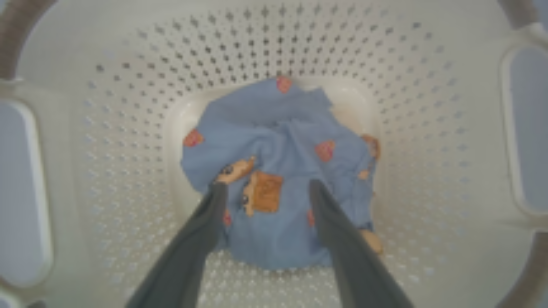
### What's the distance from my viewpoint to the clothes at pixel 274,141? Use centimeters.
18.8cm, roughly.

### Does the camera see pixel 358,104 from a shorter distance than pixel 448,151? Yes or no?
no

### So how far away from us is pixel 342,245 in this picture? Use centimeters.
Its depth is about 6.8cm.

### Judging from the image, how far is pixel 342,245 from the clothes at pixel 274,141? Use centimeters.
Estimated: 12.8cm.

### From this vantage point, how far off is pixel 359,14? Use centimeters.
Roughly 14.7cm from the viewpoint.

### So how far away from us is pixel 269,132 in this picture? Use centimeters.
It's 18.9cm away.

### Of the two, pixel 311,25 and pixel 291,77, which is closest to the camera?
The closer one is pixel 311,25.

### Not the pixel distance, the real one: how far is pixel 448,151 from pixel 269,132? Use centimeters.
14.2cm or so.

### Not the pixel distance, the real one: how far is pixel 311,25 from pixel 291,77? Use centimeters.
7.1cm

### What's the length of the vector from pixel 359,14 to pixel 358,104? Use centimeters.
Somewhere around 10.3cm.

